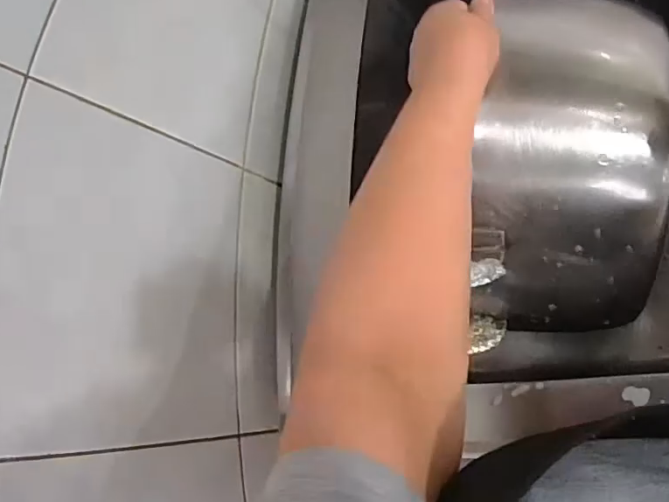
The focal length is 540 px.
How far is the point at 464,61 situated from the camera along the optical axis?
0.356m

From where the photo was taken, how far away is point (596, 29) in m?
0.402

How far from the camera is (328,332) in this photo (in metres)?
0.288

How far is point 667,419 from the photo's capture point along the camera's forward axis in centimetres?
17.0

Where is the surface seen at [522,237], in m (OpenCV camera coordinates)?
(0.150, -0.012, 0.414)

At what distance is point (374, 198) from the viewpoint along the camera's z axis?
0.319 m

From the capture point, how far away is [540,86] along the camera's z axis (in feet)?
1.306

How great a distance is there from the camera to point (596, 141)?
1.236 feet

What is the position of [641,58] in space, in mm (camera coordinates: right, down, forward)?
(241, -172, 380)

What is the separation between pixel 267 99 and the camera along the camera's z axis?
2.256 ft

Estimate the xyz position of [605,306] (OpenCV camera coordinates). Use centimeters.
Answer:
(24.1, 4.8, 43.8)

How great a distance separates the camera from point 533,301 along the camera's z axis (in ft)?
1.487
